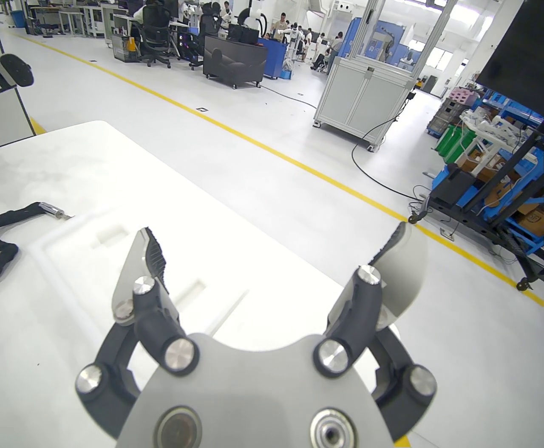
Please tell me the depth of the spot at pixel x=108, y=85 as seen from the camera.
[A] 8.8ft
[B] 18.6ft
Answer: A
Is the gap between the camera and the spot at pixel x=121, y=245 smaller than 1.4ft?
[A] Yes
[B] No
Answer: A
Report the depth difference of the spot at pixel x=297, y=66 with respect to the spot at pixel x=354, y=77.
[A] 11.1ft
[B] 15.5ft
Answer: A
Could you check which is nearer to the camera, the spot at pixel x=307, y=62 or the spot at pixel x=253, y=218?
[A] the spot at pixel x=253, y=218
[B] the spot at pixel x=307, y=62
Answer: A
How far from the spot at pixel x=73, y=281 is the spot at pixel x=108, y=85?
[A] 6.1ft
[B] 11.9ft
Answer: B
From the camera, how far is the spot at pixel x=73, y=281?
[A] 1.5ft
[B] 0.5ft
[C] 2.5ft
[D] 0.9ft
Answer: D
